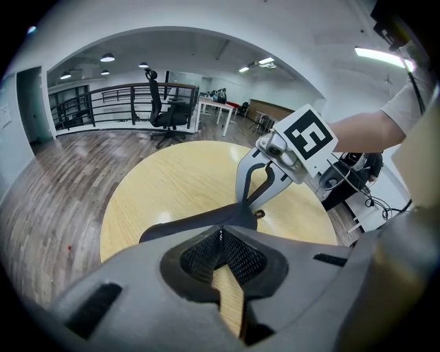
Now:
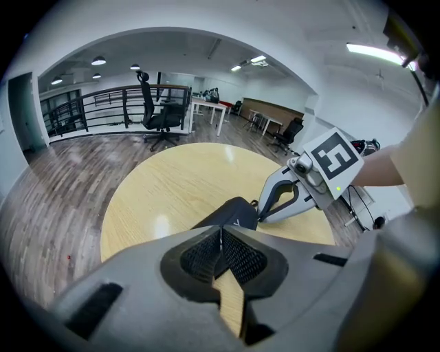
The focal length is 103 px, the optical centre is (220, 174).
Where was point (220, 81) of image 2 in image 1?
[227, 82]
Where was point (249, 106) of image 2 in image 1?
[256, 107]
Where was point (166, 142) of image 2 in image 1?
[172, 140]
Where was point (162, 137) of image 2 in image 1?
[168, 135]
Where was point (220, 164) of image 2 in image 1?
[225, 162]
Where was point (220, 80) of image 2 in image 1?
[227, 80]
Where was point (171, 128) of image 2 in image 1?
[177, 127]
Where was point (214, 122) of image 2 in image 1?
[221, 122]
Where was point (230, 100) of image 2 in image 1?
[237, 101]
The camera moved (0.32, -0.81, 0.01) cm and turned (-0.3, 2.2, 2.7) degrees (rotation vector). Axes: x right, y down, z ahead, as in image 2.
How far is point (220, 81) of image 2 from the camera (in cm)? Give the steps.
Same point in image 1: (227, 82)
Lens distortion: too large to triangulate
Depth ~ 477.7 cm
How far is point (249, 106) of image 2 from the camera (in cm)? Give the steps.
Same point in image 1: (256, 107)
Lens distortion: too large to triangulate
Depth ~ 523.6 cm
